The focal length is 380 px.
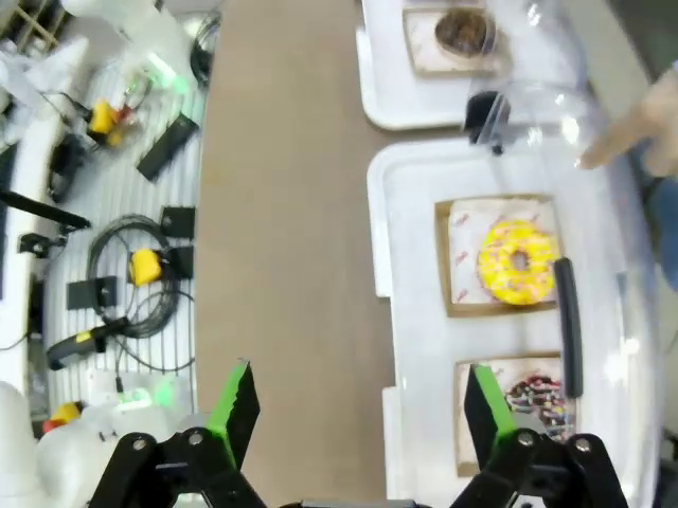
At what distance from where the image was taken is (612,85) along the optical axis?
1.421ft

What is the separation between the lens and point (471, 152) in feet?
1.411

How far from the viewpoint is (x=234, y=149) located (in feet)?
1.677

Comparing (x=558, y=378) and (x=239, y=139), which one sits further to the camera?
(x=239, y=139)

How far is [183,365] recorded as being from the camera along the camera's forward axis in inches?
24.18

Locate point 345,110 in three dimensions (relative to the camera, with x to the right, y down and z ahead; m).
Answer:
(0.008, -0.207, 0.493)

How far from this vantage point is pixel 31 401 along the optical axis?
2.104 feet

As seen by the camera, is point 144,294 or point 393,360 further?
point 144,294

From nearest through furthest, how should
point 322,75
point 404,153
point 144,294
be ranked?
point 404,153
point 322,75
point 144,294

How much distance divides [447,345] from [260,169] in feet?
1.069

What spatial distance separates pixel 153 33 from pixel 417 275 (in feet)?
2.254

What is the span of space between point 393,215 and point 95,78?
90.6 centimetres

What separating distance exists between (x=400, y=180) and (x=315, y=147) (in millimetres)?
125

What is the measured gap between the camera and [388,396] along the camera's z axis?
1.276 feet

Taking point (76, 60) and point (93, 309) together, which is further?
point (76, 60)

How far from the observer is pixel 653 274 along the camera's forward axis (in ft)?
1.236

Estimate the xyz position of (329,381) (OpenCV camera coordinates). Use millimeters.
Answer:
(-11, 136, 429)

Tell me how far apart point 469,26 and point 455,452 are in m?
0.564

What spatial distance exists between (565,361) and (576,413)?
0.197m

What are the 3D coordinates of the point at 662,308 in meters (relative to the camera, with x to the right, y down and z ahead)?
(0.416, 0.058, 0.366)

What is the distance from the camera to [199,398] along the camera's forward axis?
17.72 inches

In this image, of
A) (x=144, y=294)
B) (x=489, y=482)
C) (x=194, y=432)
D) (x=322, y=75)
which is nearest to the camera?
(x=489, y=482)

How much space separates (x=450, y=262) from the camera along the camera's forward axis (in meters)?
0.423
